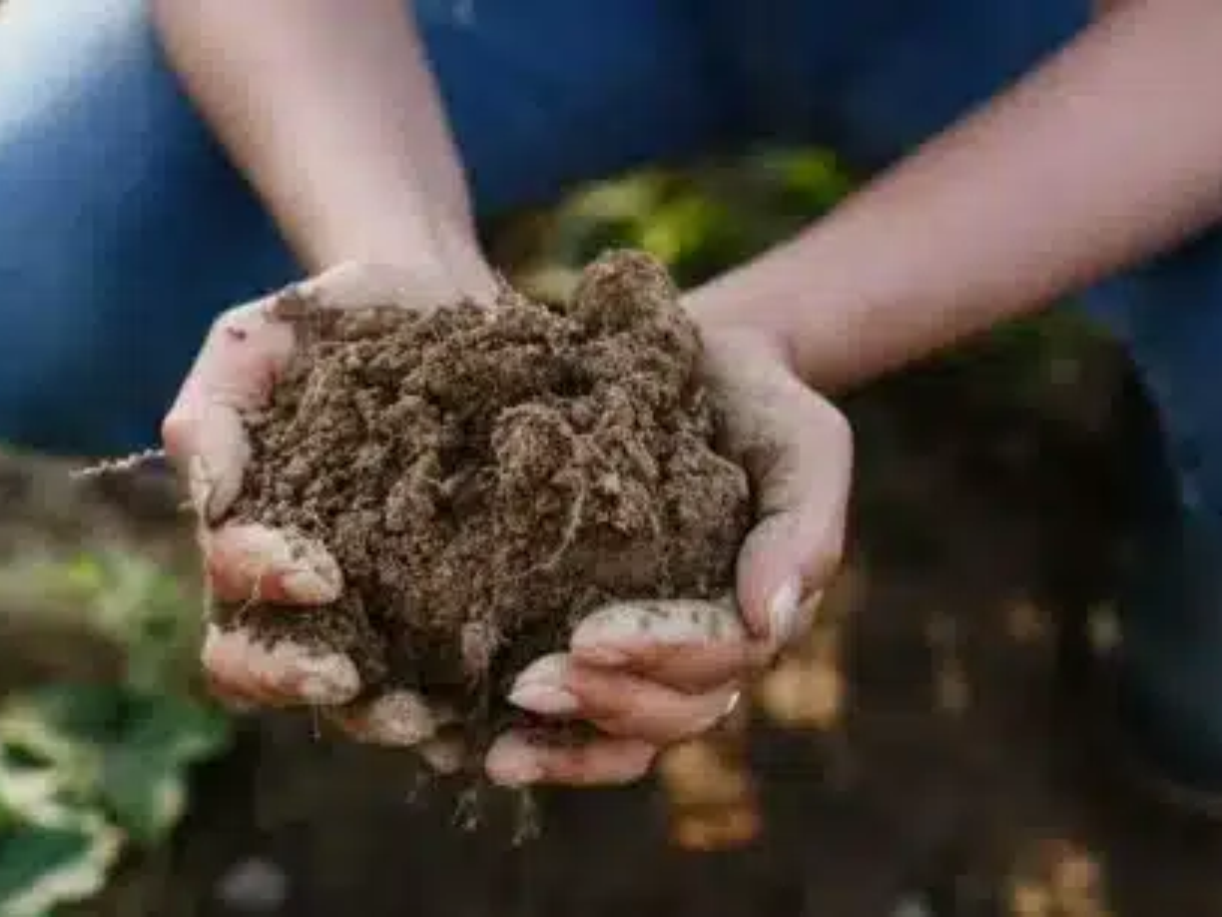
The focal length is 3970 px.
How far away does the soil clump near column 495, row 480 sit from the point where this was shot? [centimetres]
107.2 centimetres
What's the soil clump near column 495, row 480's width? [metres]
0.145 metres
